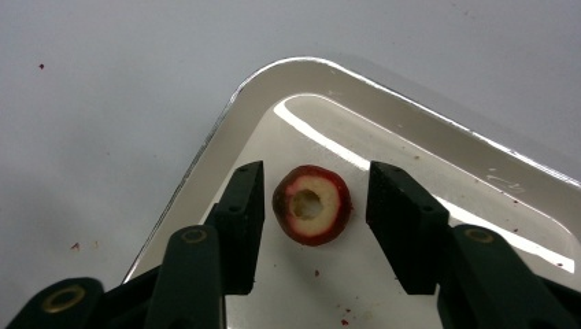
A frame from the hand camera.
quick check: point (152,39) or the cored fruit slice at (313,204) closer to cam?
The cored fruit slice at (313,204).
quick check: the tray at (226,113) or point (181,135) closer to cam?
The tray at (226,113).
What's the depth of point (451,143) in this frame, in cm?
Approximately 10.5 cm.
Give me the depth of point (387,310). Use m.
Approximately 0.112 m.
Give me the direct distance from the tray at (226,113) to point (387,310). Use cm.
Approximately 9.8 cm.
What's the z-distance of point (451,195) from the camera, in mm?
Approximately 112 mm.
